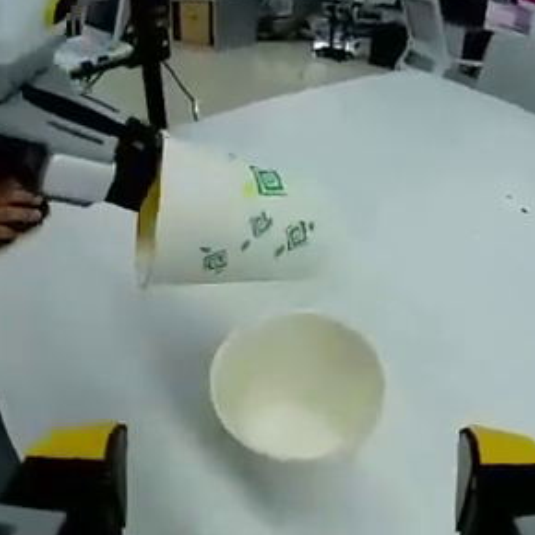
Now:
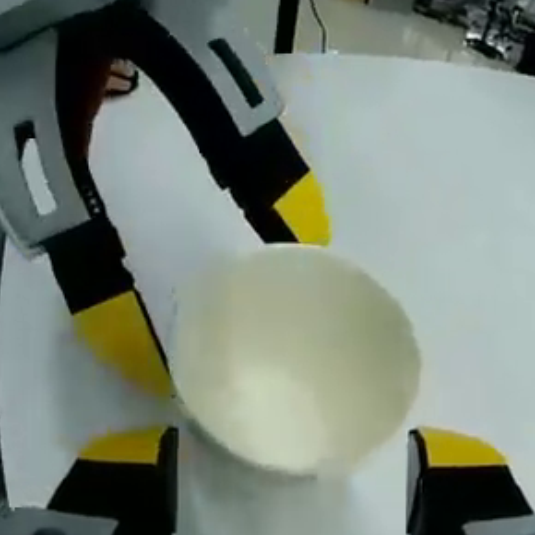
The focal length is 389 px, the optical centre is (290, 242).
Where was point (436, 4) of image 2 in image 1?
[277, 26]
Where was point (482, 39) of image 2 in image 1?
[329, 45]
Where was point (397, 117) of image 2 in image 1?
[284, 159]
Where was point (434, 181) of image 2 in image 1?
[337, 206]
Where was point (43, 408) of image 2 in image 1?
hidden
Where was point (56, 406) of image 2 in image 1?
hidden
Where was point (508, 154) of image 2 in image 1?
[390, 156]
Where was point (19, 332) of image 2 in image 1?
hidden
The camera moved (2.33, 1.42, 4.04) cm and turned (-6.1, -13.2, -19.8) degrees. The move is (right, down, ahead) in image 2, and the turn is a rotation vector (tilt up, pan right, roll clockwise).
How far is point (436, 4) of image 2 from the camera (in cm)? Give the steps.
Same point in image 1: (277, 26)
Lens distortion: too large to triangulate
Estimated depth: about 401.1 cm
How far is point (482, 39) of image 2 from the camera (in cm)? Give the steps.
Same point in image 1: (329, 45)
Lens distortion: too large to triangulate
Estimated depth: about 364.1 cm
